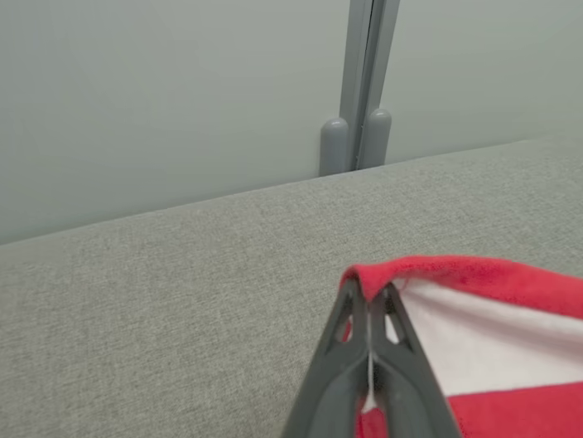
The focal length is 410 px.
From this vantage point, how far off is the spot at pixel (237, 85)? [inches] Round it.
Roughly 20 in
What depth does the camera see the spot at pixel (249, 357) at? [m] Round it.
Roughly 0.19 m
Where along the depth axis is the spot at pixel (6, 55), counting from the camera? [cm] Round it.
Roughly 42 cm
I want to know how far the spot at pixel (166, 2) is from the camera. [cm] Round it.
Roughly 43 cm
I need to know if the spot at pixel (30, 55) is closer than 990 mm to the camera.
Yes
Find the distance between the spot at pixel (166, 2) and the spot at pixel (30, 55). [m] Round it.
Roughly 0.13 m
